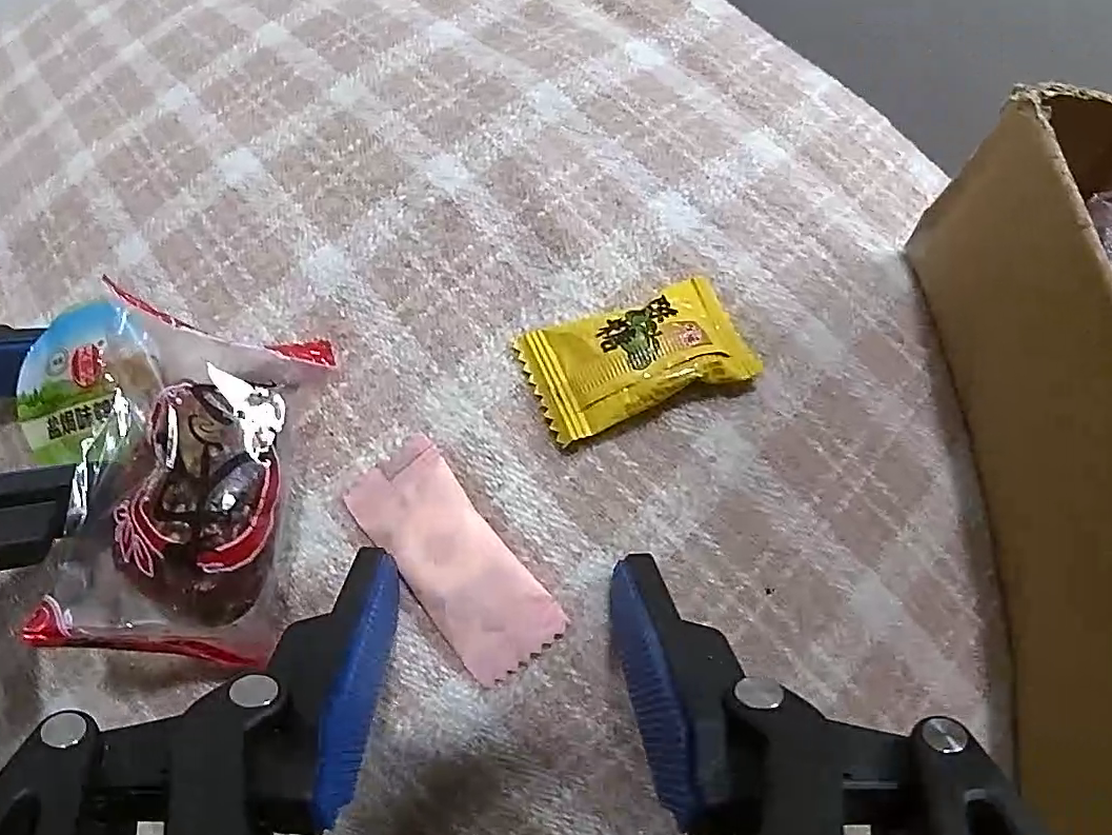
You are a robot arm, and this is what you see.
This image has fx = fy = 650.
To put the cardboard box located at (1016, 278) at the pink sachet located at (484, 601), which way in the frame must it move? Answer with up or down.
down
Which direction, right or left, gets the small yellow snack packet located at (601, 369) over to the cardboard box located at (1016, 278)?
right
To get to the cardboard box located at (1016, 278) in this view, which way must the pink sachet located at (484, 601) slide, left or right?
right
Does the pink sachet located at (484, 601) have a width smaller than 0.008 meters? Reply YES or NO.
NO
